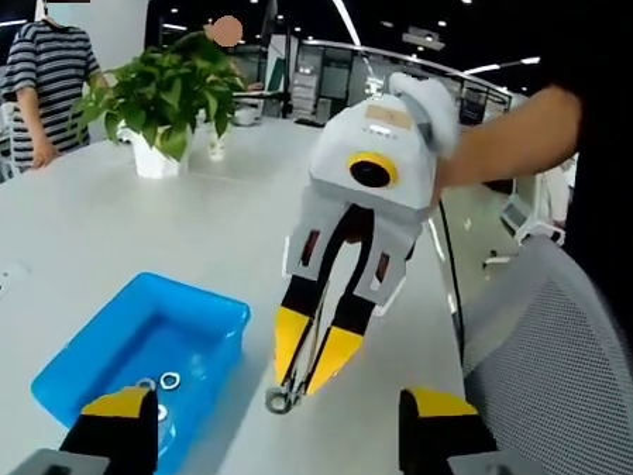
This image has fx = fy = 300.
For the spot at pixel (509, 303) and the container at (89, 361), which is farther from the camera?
The spot at pixel (509, 303).

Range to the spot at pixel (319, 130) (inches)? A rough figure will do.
58 in.

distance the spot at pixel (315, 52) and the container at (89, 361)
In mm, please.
5946 mm.

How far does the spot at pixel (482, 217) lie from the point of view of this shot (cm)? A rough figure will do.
303 cm.

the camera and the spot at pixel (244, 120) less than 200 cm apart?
Yes.

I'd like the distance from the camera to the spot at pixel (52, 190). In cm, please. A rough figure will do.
50 cm.

